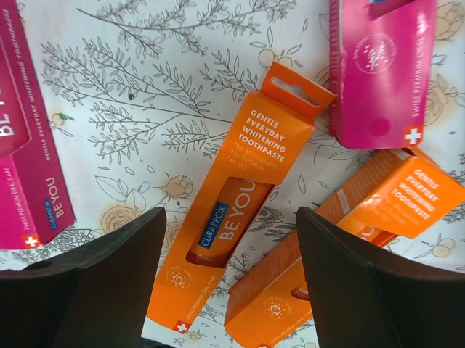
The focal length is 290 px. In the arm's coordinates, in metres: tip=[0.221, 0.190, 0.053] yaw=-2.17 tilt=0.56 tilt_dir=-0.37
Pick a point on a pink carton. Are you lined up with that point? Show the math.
Pink carton: at (381, 40)
Where the gripper would land: (232, 207)
Error right in the picture ~ 0.063 m
Error up in the picture ~ 0.083 m
Picture right, in the arm's axes = (cos(yaw), sin(yaw)) = (cos(-2.17), sin(-2.17)) = (-0.564, -0.826)
Picture up, in the arm's axes = (-sin(yaw), cos(yaw)) = (0.826, -0.564)
Move = error right * picture right + error up * picture up = 0.063 * (-0.564, -0.826) + 0.083 * (0.826, -0.564) = (0.033, -0.099) m
Target = tip + move = (0.221, 0.190) + (0.033, -0.099) = (0.254, 0.091) m
Distance to move = sqrt(0.033**2 + (-0.099)**2) = 0.104 m
Lined up (within 0.02 m)? 0.104 >= 0.02, so no
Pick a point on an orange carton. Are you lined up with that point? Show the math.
Orange carton: at (272, 128)
Where the gripper would land: (232, 207)
Error right in the picture ~ 0.019 m
Error up in the picture ~ 0.045 m
Picture right, in the arm's axes = (cos(yaw), sin(yaw)) = (cos(-2.17), sin(-2.17)) = (-0.564, -0.826)
Picture up, in the arm's axes = (-sin(yaw), cos(yaw)) = (0.826, -0.564)
Move = error right * picture right + error up * picture up = 0.019 * (-0.564, -0.826) + 0.045 * (0.826, -0.564) = (0.026, -0.041) m
Target = tip + move = (0.221, 0.190) + (0.026, -0.041) = (0.247, 0.149) m
Distance to move = sqrt(0.026**2 + (-0.041)**2) = 0.049 m
Lined up (within 0.02 m)? 0.049 >= 0.02, so no
